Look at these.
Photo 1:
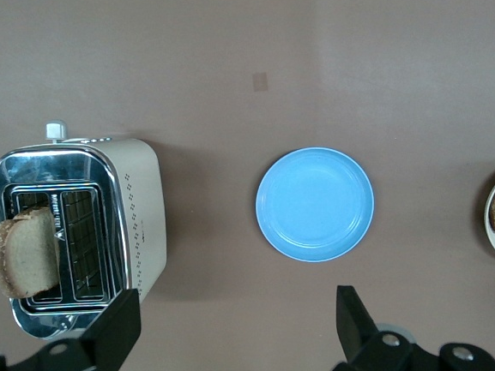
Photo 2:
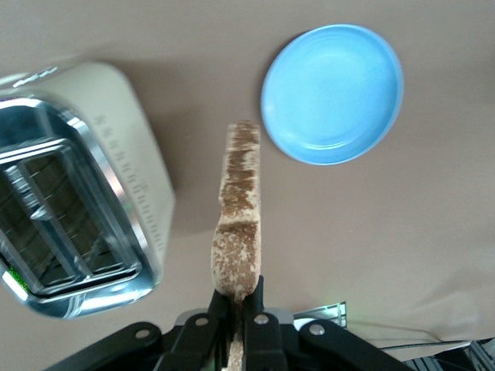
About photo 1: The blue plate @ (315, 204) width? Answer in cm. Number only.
20
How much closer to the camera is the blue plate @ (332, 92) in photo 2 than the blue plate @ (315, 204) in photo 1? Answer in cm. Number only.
10
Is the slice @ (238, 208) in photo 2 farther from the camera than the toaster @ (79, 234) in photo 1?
No
